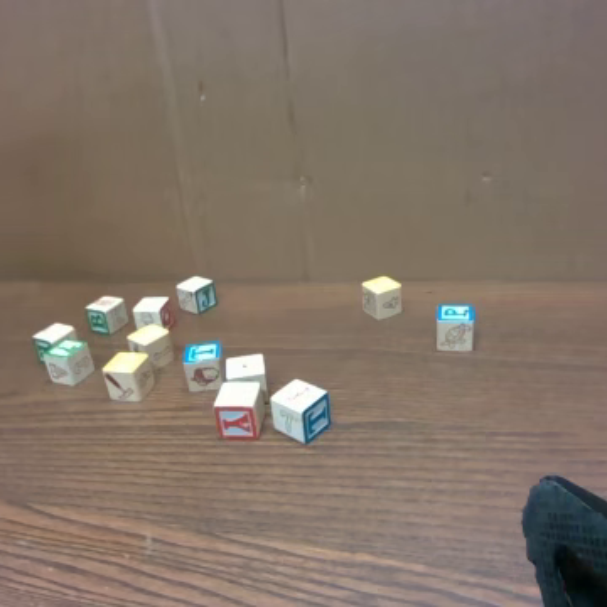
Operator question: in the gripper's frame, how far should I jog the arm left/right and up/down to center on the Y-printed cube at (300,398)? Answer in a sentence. To line the gripper up with the Y-printed cube at (300,398) in its own frame, it should move 2.4 cm to the right and 15.2 cm down.
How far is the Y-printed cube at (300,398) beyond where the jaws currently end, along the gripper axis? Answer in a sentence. The forward distance from the fingertips along the gripper's pointing direction to the Y-printed cube at (300,398) is 25.2 cm.
